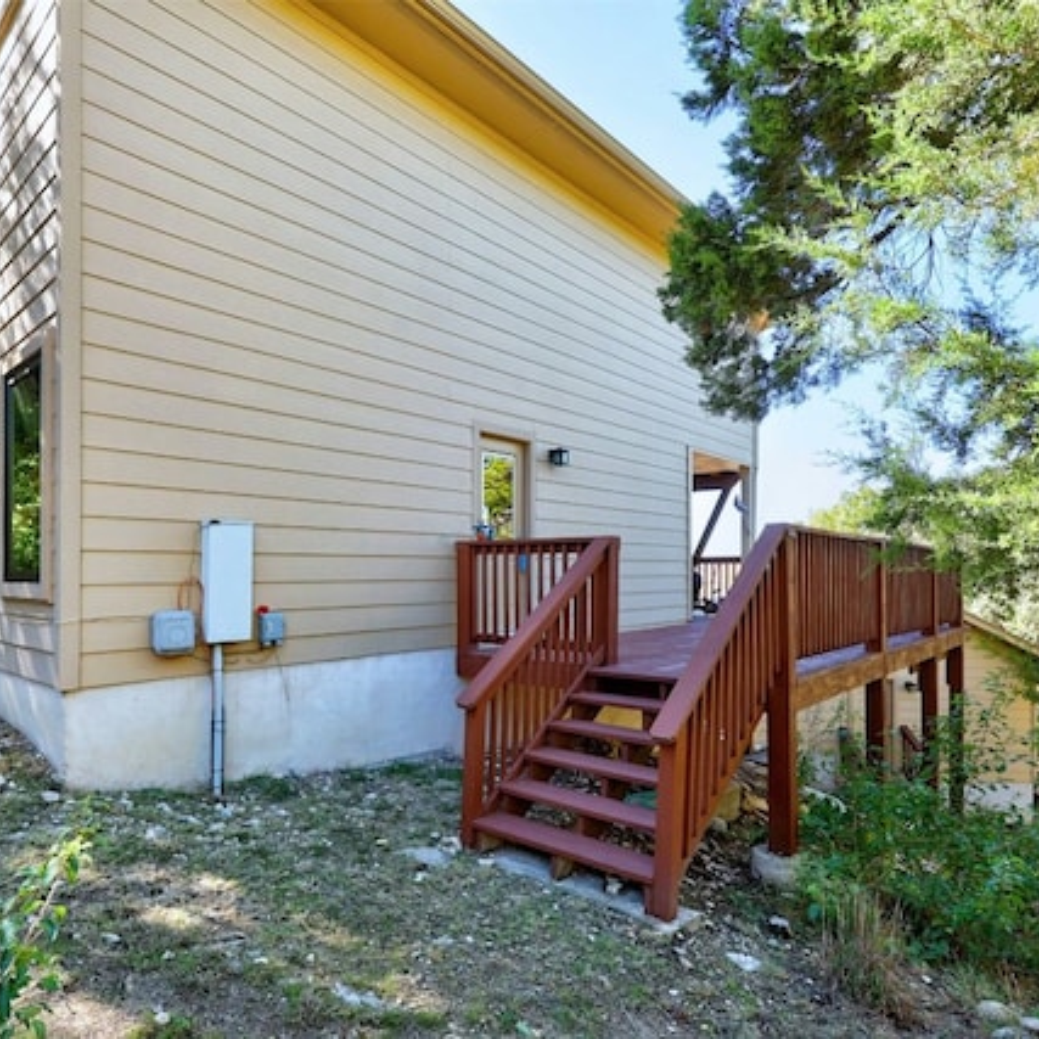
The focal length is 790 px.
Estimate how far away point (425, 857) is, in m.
3.859
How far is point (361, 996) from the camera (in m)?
2.574
